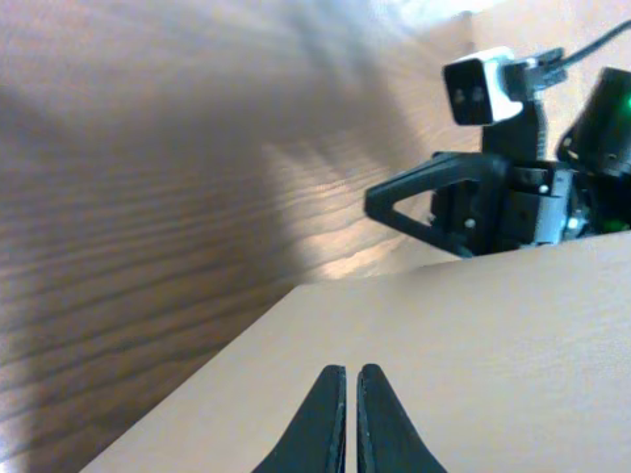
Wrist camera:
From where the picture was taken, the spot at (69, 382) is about 19.9 cm away.
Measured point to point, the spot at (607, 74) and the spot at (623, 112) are 2.8 cm apart.
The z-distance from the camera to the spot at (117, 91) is 24.0 cm.
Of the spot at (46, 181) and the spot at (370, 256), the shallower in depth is the spot at (46, 181).
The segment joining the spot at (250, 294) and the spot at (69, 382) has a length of 11.7 cm.
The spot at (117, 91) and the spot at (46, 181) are 6.6 cm apart.
